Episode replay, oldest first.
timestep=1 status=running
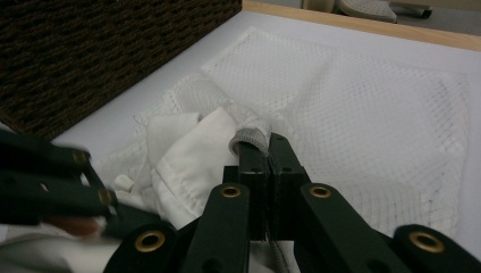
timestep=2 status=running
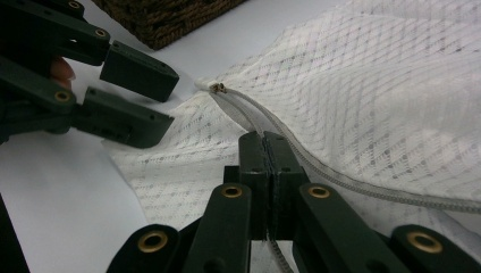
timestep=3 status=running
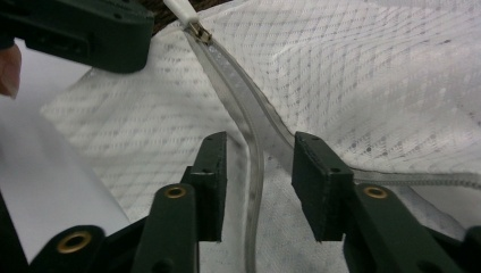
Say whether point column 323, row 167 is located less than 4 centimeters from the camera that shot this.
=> No
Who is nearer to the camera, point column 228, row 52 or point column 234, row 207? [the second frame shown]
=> Point column 234, row 207
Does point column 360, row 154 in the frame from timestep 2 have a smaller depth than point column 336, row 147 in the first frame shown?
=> Yes
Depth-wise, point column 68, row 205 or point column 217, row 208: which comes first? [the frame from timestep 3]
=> Point column 217, row 208
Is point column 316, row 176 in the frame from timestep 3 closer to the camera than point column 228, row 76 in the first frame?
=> Yes
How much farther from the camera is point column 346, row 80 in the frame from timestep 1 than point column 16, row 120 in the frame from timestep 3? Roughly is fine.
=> 10 centimeters
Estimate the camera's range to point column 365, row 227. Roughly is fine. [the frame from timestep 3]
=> 6 centimeters
